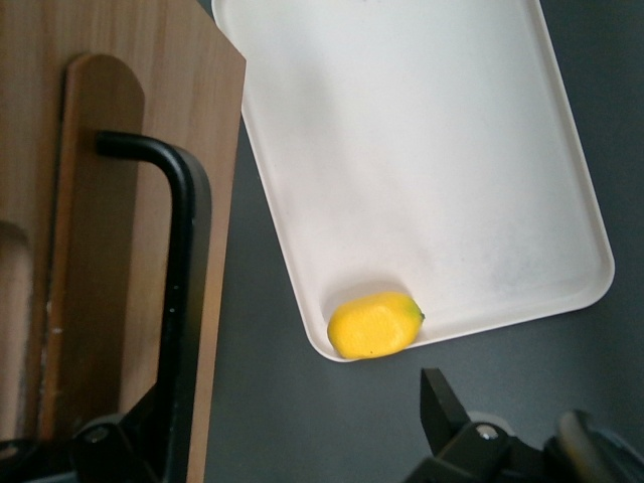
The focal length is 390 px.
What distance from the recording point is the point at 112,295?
12.6 cm

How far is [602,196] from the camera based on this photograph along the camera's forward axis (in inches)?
12.61

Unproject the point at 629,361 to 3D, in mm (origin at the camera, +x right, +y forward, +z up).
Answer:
(257, 326, -102)

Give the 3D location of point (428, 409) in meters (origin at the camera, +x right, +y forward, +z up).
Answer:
(0.033, 0.125, -0.054)

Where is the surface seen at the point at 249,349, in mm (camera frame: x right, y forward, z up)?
(-79, 392, -109)

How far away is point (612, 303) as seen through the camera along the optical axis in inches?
12.80

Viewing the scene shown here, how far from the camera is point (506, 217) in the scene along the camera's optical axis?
1.100 ft

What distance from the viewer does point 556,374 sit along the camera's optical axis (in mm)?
338

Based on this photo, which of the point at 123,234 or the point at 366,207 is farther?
the point at 366,207

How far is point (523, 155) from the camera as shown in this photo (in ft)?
1.079

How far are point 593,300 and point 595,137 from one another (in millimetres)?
136

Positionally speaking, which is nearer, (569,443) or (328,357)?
(569,443)

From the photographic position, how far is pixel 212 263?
0.201m

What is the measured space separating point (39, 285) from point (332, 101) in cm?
30.1

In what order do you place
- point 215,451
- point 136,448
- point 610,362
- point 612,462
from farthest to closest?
point 215,451, point 610,362, point 136,448, point 612,462

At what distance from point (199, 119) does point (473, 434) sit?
6.35 inches

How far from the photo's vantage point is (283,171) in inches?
14.51

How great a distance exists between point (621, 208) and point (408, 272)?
0.599 feet

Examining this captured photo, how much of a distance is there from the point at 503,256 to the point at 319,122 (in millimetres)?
204

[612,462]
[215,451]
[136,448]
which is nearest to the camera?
[612,462]

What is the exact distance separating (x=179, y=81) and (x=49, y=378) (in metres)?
0.117

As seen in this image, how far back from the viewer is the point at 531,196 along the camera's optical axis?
13.00 inches
